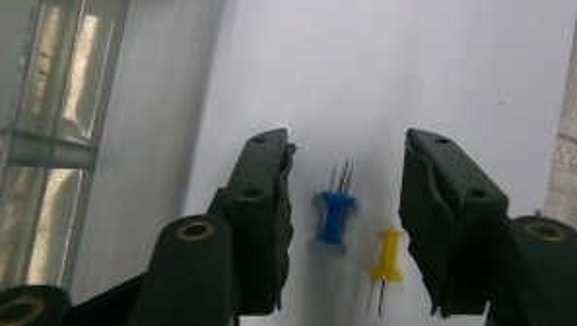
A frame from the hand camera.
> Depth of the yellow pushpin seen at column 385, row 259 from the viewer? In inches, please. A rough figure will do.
4
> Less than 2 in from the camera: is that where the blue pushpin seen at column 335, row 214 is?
No
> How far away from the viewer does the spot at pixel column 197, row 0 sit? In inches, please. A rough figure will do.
4
